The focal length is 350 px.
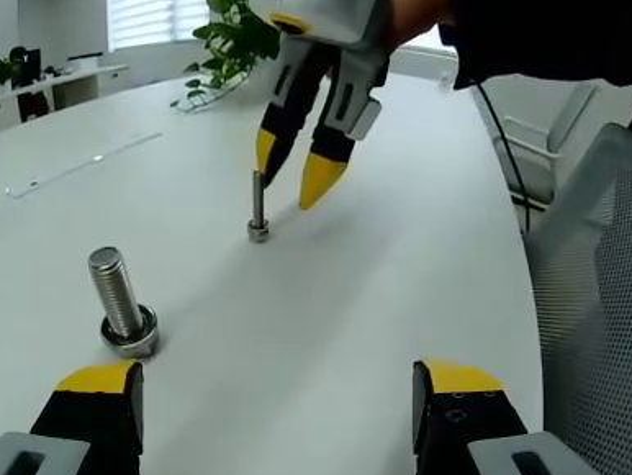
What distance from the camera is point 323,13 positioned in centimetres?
16.0

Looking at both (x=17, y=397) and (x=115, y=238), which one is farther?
(x=115, y=238)

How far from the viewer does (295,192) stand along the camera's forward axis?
376 millimetres

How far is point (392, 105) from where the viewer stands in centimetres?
88.0

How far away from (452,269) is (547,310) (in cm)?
9.4

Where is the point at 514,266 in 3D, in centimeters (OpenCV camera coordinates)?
(18.4, 2.9, 28.0)

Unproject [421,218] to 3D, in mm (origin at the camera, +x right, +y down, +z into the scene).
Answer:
(108, -18, 342)

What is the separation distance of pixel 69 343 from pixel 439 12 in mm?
350

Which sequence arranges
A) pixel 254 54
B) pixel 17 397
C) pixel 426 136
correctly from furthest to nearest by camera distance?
pixel 254 54 > pixel 426 136 > pixel 17 397

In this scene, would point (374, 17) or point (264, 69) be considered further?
point (264, 69)

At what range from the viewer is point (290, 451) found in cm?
14.1

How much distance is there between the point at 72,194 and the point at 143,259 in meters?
0.190

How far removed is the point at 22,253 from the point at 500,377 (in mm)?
394

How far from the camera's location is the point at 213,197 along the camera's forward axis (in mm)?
352

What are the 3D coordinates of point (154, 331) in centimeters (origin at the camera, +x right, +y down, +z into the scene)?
(-9.0, 5.5, 17.6)

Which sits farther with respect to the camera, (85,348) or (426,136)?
(426,136)

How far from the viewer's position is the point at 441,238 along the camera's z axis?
12.34 inches

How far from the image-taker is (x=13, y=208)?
29.9 cm

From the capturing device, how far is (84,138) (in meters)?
0.535

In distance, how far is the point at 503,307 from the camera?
235 mm

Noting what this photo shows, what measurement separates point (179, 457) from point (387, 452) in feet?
0.320

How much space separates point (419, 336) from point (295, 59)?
212 mm

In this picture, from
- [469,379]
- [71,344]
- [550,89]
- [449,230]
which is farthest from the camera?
[550,89]
